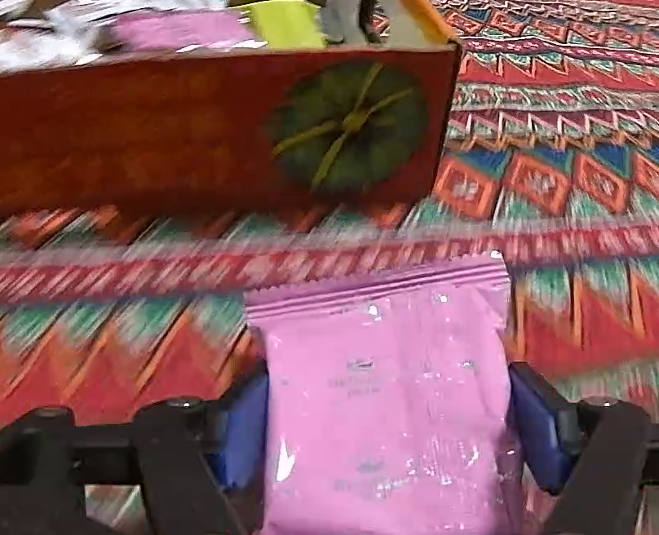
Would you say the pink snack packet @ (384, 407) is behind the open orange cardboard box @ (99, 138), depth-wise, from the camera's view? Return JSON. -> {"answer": false}
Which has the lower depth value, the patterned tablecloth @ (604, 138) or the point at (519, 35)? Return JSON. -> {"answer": "patterned tablecloth @ (604, 138)"}
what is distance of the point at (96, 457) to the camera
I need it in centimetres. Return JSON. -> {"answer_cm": 9.2}
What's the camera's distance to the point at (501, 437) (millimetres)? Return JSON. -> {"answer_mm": 123}
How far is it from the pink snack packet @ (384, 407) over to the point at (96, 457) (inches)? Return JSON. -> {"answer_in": 2.5}
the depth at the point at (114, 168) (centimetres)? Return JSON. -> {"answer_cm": 20.8}
